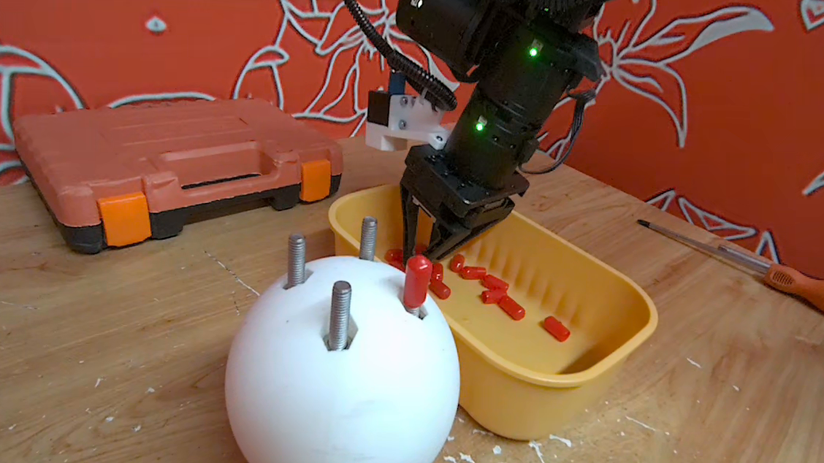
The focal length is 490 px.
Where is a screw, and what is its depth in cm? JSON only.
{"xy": [342, 288], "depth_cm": 19.3}
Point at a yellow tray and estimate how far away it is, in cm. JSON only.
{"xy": [532, 379], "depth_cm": 26.9}
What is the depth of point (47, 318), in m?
0.341
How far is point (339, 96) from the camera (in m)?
0.733
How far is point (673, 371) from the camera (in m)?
0.399
